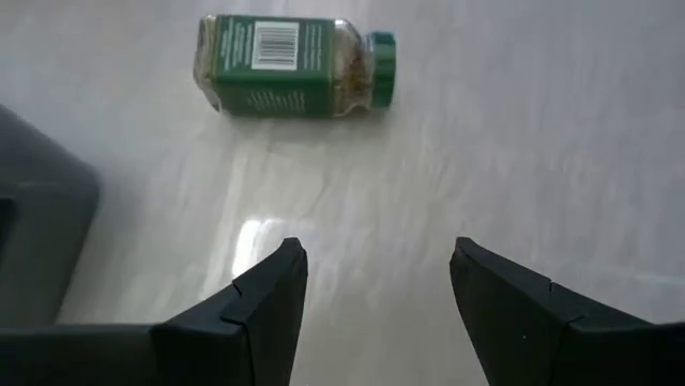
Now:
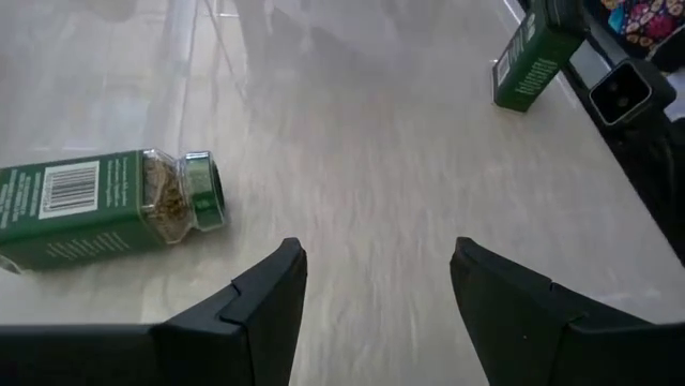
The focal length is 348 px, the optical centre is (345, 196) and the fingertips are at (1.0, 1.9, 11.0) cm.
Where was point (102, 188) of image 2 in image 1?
[300, 50]
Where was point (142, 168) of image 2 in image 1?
[334, 38]
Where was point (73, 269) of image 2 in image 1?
[252, 119]
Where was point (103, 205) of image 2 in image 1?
[301, 67]
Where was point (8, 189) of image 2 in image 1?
[227, 35]
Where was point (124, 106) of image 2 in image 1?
out of view
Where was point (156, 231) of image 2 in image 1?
[334, 101]
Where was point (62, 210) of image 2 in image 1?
[269, 64]
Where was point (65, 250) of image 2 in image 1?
[260, 100]
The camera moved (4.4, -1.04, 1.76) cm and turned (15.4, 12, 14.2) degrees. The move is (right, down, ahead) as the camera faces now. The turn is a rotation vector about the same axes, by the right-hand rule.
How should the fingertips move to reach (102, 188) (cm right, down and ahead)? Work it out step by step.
Match in image 1: (300, 50)
Lens distortion: small
Without the rotation = (300, 50) rotated by (-15.4, -12, -14.2) degrees = (205, 169)
Disparity in x = 205 - 102 = 103 px
Pixels from centre = 205 - 345 = -140 px
Depth = (focal length × move right - pixels from centre × move ahead) / disparity = (348 × 4.4 - (-140) × 1.76) / 103 = (1531.2 - (-246.4)) / 103 = 1777.6 / 103 = 17.3 cm
Right of the camera ≈ -12.3 cm
Down from the camera ≈ -0.4 cm
Offset = (right, down, depth) - fingertips = (-12.3, -0.4, 17.3) - (1.0, 1.9, 11.0) = (-13.3, -2.3, 6.3) cm
Between the fingers? no
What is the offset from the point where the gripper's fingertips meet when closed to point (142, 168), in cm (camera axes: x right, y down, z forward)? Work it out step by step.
Match in image 1: (334, 38)
Lens distortion: small
Without the rotation = (334, 38) rotated by (-15.4, -12, -14.2) degrees = (237, 152)
Disparity in x = 237 - 142 = 95 px
Pixels from centre = 237 - 345 = -108 px
Depth = (focal length × move right - pixels from centre × move ahead) / disparity = (348 × 4.4 - (-108) × 1.76) / 95 = (1531.2 - (-190.08)) / 95 = 1721.28 / 95 = 18.1 cm
Right of the camera = (x - centre x) × depth / focal length = (142 - 345) × 18.1 / 348 = -10.6 cm
Down from the camera = (y - centre y) × depth / focal length = (168 - 196) × 18.1 / 348 = -1.5 cm
Offset = (right, down, depth) - fingertips = (-10.6, -1.5, 18.1) - (1.0, 1.9, 11.0) = (-11.6, -3.4, 7.1) cm
Between the fingers? no
